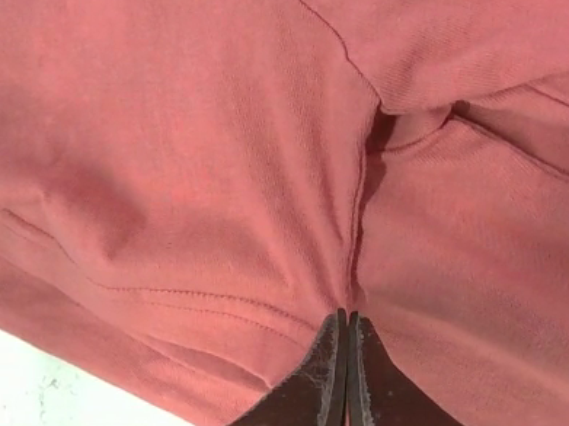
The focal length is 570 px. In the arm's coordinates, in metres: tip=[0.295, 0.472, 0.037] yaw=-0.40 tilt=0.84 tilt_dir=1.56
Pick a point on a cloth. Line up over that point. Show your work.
Cloth: pixel (518, 131)
Going straight down, the gripper lands at: (362, 321)
Error right in the image ≈ 0.040 m
Error up in the image ≈ 0.051 m
Image right, in the arm's axes = (cos(yaw), sin(yaw)) = (cos(-0.40), sin(-0.40)) = (0.921, -0.389)
Image up, in the arm's axes = (-sin(yaw), cos(yaw)) = (0.389, 0.921)
Move = error right × image right + error up × image up = 0.040 × (0.921, -0.389) + 0.051 × (0.389, 0.921) = (0.057, 0.031) m
Goal = tip + move = (0.295, 0.472) + (0.057, 0.031) = (0.352, 0.503) m
Distance to move = √(0.057² + 0.031²) = 0.065 m
Lined up before moving (within 0.02 m)? 0.065 ≥ 0.02, so no
